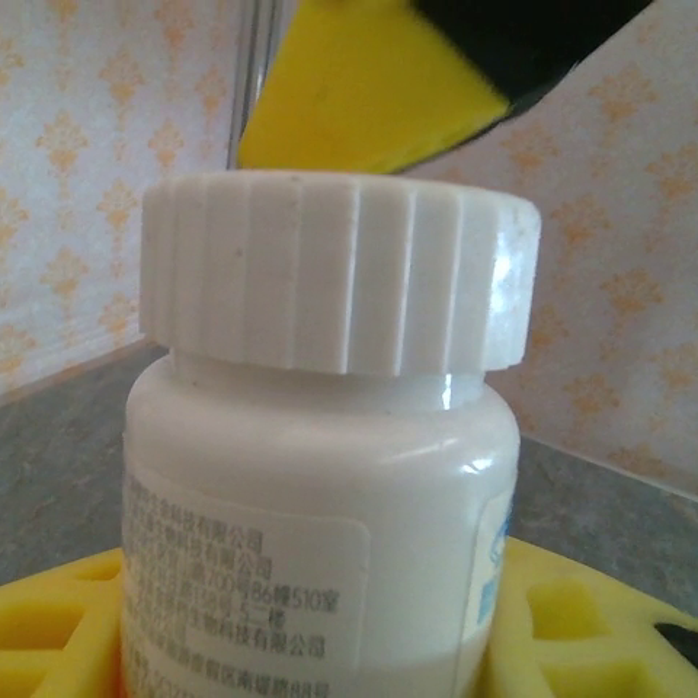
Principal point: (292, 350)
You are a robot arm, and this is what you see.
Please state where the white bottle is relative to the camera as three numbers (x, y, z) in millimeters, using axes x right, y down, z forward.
(3, 8, 46)
